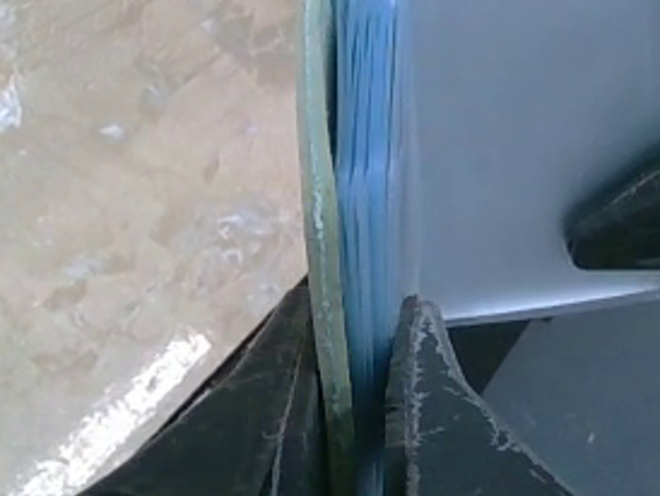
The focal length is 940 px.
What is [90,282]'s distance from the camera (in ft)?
1.293

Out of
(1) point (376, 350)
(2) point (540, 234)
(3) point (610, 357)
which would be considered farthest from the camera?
(3) point (610, 357)

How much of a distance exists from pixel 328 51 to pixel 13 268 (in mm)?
280

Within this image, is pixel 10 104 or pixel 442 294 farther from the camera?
pixel 10 104

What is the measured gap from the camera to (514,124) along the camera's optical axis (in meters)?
0.178

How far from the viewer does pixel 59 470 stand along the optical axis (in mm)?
375

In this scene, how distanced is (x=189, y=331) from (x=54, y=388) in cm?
6.2

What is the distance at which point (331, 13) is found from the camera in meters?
0.132

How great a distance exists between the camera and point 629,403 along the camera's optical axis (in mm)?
572

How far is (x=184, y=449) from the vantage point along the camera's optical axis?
0.088 metres

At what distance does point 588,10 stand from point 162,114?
28.5 cm

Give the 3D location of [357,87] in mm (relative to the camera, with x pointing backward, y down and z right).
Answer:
(-125, -22, 4)

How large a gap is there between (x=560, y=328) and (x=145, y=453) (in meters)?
0.483

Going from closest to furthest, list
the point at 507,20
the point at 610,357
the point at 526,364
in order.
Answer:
the point at 507,20 < the point at 526,364 < the point at 610,357

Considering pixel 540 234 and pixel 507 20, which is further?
pixel 540 234

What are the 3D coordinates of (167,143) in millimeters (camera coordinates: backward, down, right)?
(-425, -47, -72)

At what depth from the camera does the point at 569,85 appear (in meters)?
0.176

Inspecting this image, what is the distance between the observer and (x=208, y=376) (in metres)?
0.419

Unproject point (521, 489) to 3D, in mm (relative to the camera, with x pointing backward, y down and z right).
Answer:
(-76, 19, 15)

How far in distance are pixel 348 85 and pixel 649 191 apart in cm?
8.3

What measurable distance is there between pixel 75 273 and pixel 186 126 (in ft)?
0.280

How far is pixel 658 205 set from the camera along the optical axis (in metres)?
0.180
